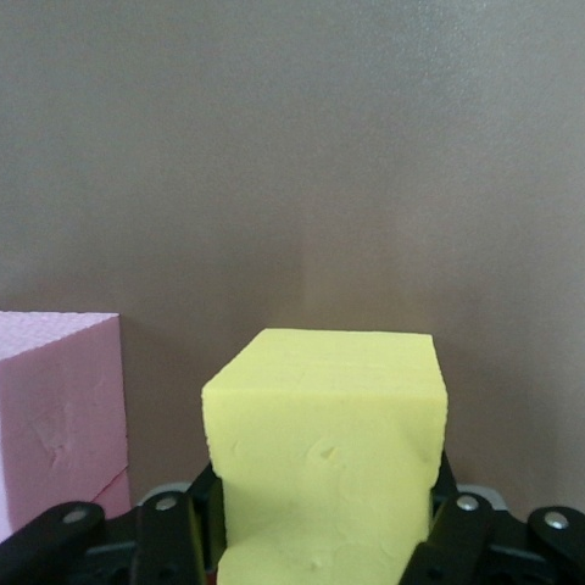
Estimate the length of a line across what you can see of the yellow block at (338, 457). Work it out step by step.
Real size ≈ 5.9 cm
Edge pixels: (211, 457), (439, 457)
Apparent size = 439 − 211 = 228 px
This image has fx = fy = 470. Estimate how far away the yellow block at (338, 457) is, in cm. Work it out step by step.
Distance = focal length × real size / apparent size = 470 × 5.9 / 228 = 12.2 cm
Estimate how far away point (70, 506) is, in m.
0.109
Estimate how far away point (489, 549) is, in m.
0.100
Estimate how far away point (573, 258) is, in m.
0.168
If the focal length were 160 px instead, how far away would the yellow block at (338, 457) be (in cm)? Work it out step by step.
Distance = focal length × real size / apparent size = 160 × 5.9 / 228 = 4.1 cm
